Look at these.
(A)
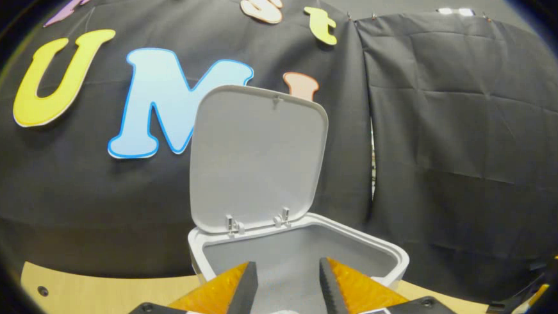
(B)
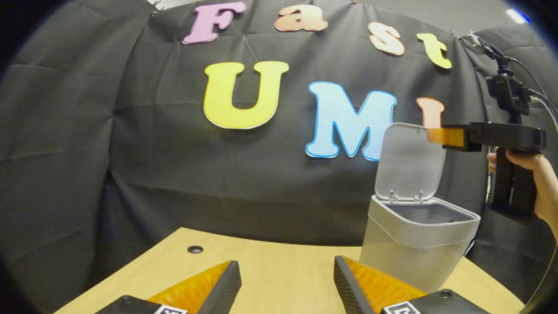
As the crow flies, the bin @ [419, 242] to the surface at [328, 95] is 61.9 cm.
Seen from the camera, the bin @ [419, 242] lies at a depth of 24.9 cm.
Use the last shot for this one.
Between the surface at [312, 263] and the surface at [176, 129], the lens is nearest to the surface at [312, 263].
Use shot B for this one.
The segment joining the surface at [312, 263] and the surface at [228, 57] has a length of 92.8 cm.
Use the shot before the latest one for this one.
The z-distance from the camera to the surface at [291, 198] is 31.0 cm.
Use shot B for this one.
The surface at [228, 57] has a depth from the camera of 72.7 cm.
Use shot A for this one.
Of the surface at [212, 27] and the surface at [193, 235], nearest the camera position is the surface at [193, 235].
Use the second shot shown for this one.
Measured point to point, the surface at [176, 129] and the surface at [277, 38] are 58.5 cm apart.
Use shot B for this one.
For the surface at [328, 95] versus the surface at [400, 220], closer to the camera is the surface at [400, 220].
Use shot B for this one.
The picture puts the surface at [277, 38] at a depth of 71.4 cm.
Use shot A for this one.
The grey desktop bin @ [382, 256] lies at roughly 20.4 cm from the camera.
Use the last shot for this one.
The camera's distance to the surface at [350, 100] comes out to 71.7 cm.
